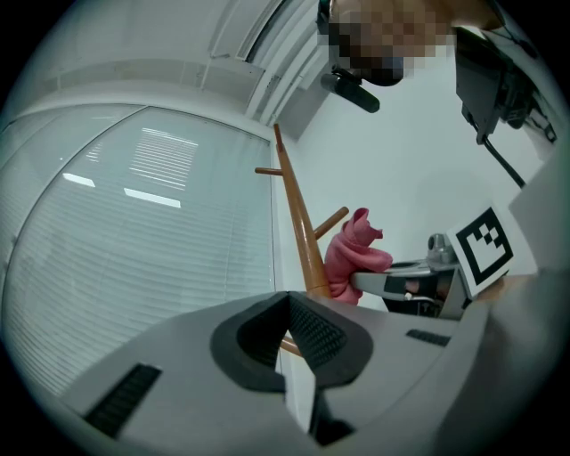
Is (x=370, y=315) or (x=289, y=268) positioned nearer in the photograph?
(x=370, y=315)

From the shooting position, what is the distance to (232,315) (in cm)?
6.2

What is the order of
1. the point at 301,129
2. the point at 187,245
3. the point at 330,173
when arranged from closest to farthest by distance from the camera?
the point at 187,245 < the point at 330,173 < the point at 301,129

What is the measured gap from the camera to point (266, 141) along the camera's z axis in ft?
3.120

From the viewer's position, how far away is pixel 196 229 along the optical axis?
394 mm

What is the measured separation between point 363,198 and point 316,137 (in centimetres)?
74.4

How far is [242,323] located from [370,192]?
2.080ft

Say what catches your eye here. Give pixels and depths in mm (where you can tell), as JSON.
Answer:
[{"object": "pole", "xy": [302, 240], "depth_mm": 208}, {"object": "cloth", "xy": [356, 257]}]

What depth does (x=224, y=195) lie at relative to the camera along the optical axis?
512 millimetres

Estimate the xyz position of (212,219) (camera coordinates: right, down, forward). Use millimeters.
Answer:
(-260, -27, 439)

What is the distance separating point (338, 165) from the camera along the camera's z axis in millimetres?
705

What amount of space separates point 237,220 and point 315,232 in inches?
14.02

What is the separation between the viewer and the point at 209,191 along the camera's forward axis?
484 mm

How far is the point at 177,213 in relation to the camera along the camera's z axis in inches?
14.93

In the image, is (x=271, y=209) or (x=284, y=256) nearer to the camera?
(x=284, y=256)

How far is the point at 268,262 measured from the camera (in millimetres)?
456

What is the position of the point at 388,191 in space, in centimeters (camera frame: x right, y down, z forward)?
(40.8, -14.0, 45.0)

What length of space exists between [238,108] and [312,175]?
1.077m
